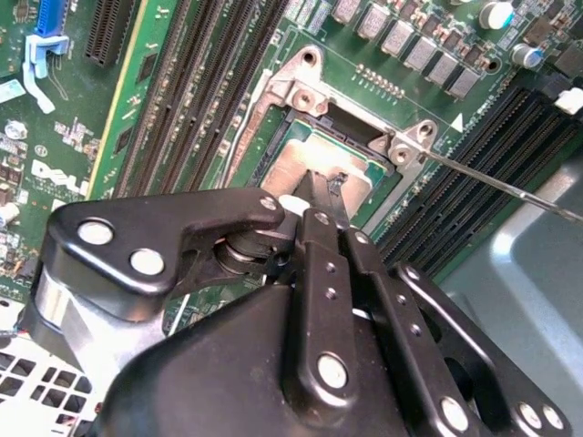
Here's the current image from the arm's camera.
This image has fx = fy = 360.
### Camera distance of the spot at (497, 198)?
164 mm

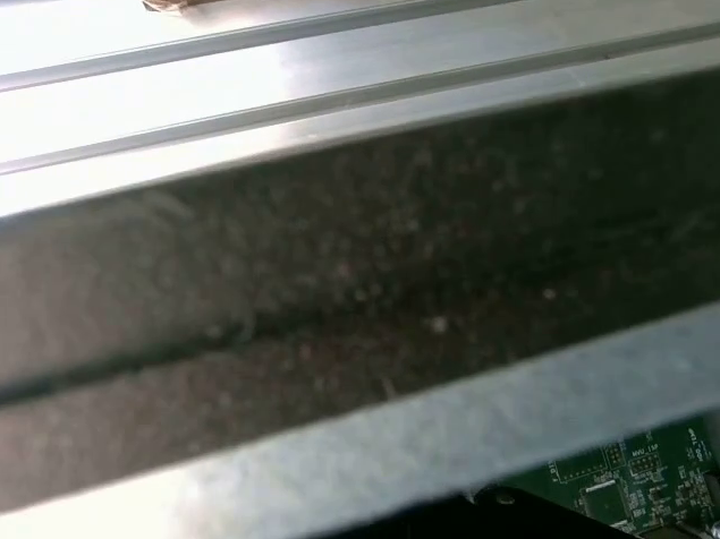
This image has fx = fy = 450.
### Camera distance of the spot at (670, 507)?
171 mm

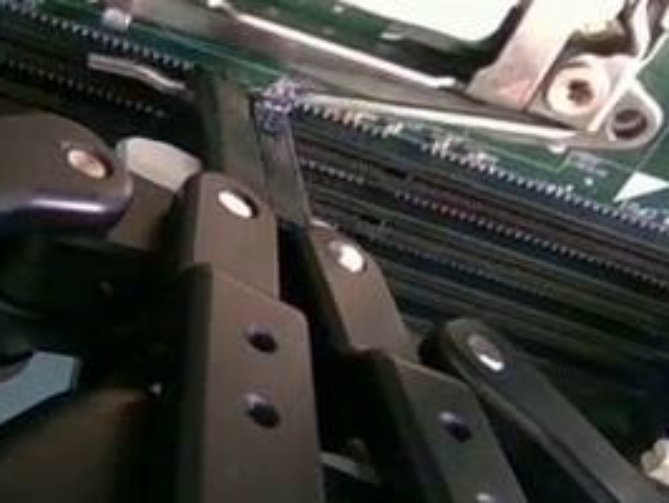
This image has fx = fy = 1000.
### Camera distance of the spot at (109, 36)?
152 mm

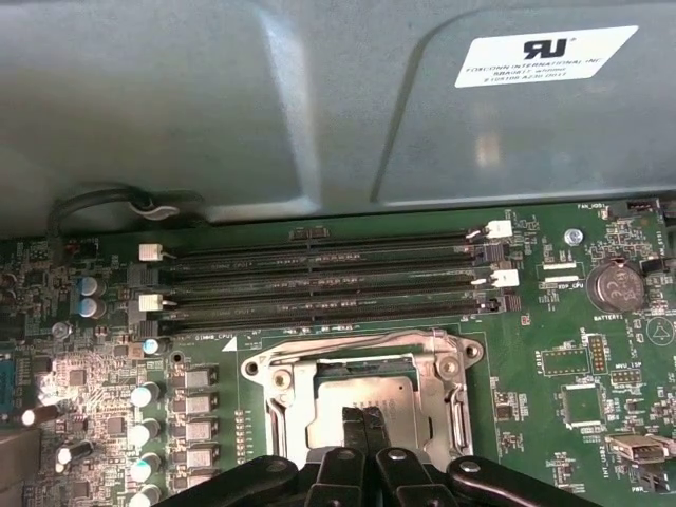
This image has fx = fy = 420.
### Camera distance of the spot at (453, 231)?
184 mm

